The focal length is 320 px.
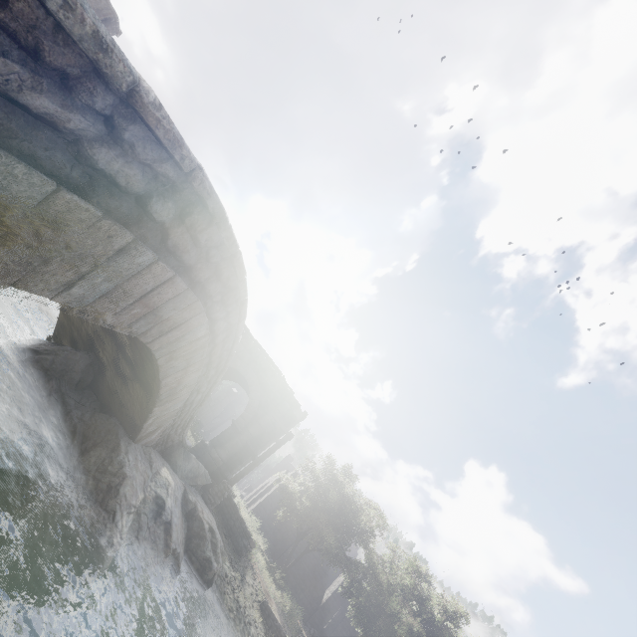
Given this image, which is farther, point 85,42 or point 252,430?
point 252,430

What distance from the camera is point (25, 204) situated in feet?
6.65

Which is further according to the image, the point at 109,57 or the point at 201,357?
the point at 201,357

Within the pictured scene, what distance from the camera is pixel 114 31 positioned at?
95.2ft

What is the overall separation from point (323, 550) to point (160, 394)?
2219cm

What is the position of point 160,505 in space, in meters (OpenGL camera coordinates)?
(-4.06, -4.80, -8.19)

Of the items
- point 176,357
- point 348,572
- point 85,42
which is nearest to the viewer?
point 85,42

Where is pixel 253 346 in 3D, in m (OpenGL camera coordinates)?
(-4.03, -1.75, -19.67)

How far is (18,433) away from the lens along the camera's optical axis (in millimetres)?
6035

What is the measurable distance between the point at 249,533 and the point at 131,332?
1519 centimetres

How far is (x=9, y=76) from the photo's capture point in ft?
5.16

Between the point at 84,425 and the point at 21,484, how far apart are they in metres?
1.48

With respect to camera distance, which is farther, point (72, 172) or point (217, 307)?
point (217, 307)

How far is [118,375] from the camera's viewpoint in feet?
23.3

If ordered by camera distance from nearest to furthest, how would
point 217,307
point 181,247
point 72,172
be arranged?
point 72,172, point 181,247, point 217,307

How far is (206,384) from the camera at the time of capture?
7754 millimetres

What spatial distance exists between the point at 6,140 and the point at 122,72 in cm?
74

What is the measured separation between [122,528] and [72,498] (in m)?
1.20

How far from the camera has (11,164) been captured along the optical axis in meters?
1.82

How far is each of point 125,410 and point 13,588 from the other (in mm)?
3174

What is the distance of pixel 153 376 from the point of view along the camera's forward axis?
19.8 feet

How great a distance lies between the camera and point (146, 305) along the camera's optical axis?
367 cm

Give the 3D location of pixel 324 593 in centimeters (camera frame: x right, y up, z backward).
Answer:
(60, -2538, -2938)
